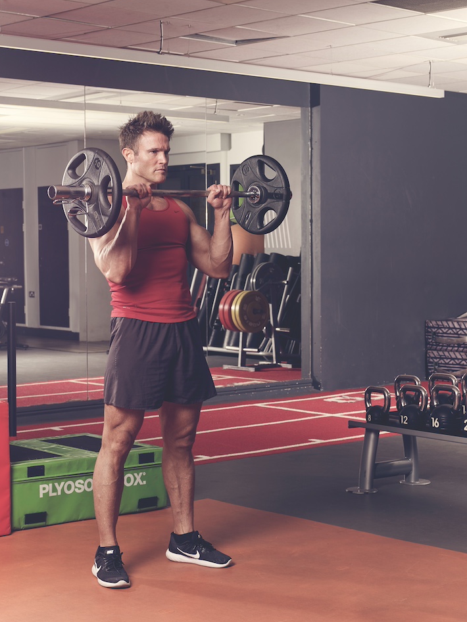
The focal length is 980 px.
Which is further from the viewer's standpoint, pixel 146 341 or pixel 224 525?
pixel 224 525

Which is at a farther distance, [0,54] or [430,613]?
[0,54]

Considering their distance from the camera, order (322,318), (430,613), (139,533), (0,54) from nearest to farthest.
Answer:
(430,613) < (139,533) < (0,54) < (322,318)

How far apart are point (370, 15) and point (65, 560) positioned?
4.02m

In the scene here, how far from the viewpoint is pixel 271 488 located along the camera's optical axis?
4744 millimetres

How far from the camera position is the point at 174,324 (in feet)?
11.1

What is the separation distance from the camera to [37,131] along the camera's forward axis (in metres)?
6.94

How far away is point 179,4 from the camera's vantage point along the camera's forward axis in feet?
18.8

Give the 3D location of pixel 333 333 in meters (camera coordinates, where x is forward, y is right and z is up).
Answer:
(8.19, 0.84, -0.19)

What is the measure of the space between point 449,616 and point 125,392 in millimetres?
1255

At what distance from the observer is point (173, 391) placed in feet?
11.1

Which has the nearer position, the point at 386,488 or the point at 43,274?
the point at 386,488

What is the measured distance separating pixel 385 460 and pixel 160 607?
2.56 metres

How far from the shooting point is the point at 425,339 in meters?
8.90

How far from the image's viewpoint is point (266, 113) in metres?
8.21

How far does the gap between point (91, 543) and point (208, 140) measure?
4.63 metres

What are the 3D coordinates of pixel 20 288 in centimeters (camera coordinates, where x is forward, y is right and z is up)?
(707, -154, 17)

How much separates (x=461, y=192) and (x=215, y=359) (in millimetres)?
2846

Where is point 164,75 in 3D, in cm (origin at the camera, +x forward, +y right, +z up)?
(726, -52, 175)

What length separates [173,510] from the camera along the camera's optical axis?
11.6ft

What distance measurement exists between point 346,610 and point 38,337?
453 cm

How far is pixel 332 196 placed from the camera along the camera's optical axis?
26.7 feet

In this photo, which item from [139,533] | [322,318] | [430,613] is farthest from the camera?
[322,318]
